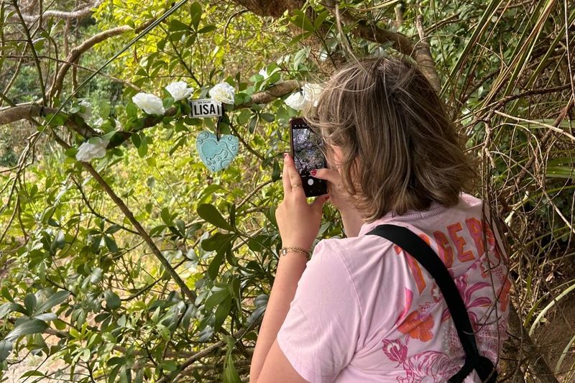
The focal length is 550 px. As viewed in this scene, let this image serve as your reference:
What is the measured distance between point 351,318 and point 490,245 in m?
0.25

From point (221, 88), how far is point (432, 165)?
0.57 m

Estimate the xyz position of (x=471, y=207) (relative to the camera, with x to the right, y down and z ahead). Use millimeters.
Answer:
(252, 22, 758)

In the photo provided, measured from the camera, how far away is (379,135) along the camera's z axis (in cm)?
72

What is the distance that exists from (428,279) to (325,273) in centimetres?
12

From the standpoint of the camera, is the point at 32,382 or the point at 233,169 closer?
the point at 32,382

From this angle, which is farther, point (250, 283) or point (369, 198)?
point (250, 283)

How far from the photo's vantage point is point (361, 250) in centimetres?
64

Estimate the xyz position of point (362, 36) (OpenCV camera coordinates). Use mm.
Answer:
(186, -385, 1371)

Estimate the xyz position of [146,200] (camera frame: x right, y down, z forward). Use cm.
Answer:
(-97, 6, 382)

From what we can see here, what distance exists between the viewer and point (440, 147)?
29.1 inches

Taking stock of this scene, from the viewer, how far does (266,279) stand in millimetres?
1208

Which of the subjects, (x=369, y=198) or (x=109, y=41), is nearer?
(x=369, y=198)

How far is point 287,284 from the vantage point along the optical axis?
0.75m

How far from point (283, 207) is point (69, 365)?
0.76m

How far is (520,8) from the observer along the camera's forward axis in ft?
4.77

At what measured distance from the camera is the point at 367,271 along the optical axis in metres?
0.63

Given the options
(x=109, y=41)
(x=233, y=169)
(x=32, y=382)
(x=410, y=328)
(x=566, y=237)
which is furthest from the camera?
(x=109, y=41)

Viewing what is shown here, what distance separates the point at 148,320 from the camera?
1.20m

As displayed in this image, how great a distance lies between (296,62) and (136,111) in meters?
0.37

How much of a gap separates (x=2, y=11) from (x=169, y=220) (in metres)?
0.54

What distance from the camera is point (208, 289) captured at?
115cm

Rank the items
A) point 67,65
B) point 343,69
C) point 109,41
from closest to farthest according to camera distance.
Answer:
point 343,69, point 67,65, point 109,41
